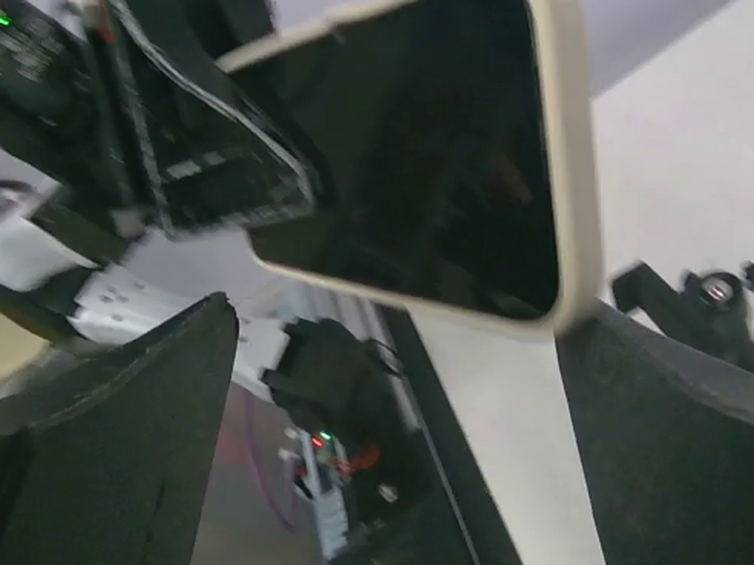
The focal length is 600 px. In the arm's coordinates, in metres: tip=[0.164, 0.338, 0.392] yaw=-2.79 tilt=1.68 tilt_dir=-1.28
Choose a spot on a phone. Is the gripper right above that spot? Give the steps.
Phone: pixel (434, 94)
Going straight down, the gripper lands at: (404, 312)
Error right in the image ≈ 0.031 m
Error up in the image ≈ 0.017 m
Image right, in the arm's axes = (cos(yaw), sin(yaw)) = (cos(-2.79), sin(-2.79)) = (-0.939, -0.344)
Image up, in the arm's axes = (-sin(yaw), cos(yaw)) = (0.344, -0.939)
Move = error right · image right + error up · image up = 0.031 · (-0.939, -0.344) + 0.017 · (0.344, -0.939) = (-0.023, -0.027) m
Target = tip + move = (0.164, 0.338) + (-0.023, -0.027) = (0.141, 0.311) m
Distance to move = √((-0.023)² + (-0.027)²) = 0.035 m
Lined up (within 0.02 m)? 0.035 ≥ 0.02, so no
